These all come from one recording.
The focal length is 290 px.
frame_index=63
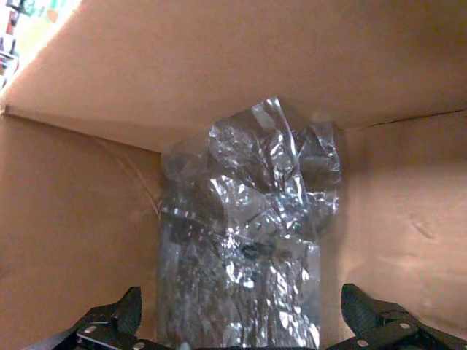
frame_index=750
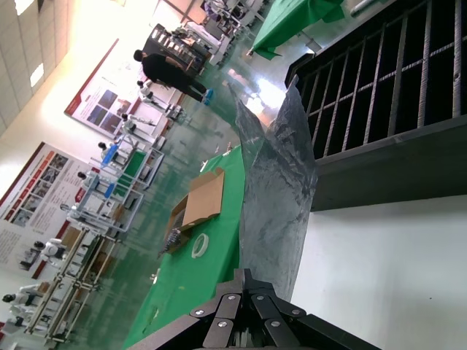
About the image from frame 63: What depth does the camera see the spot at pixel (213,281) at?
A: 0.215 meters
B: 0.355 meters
A
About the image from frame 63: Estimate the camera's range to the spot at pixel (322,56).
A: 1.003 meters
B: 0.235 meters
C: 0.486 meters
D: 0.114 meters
D
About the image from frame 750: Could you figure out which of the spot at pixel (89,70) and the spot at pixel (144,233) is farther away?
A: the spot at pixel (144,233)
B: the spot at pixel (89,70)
B
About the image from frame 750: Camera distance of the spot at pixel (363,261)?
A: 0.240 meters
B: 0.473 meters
B
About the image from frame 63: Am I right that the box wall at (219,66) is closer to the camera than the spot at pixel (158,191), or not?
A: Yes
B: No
A
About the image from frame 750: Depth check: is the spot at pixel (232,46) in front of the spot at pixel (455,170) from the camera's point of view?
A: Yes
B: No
B
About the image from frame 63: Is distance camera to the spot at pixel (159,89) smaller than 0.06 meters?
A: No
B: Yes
A
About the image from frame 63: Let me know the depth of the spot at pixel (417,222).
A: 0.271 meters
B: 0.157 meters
B
